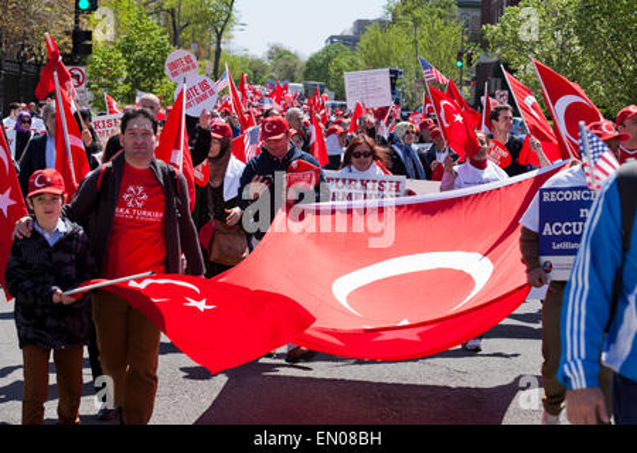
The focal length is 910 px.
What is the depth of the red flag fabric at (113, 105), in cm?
1329.3
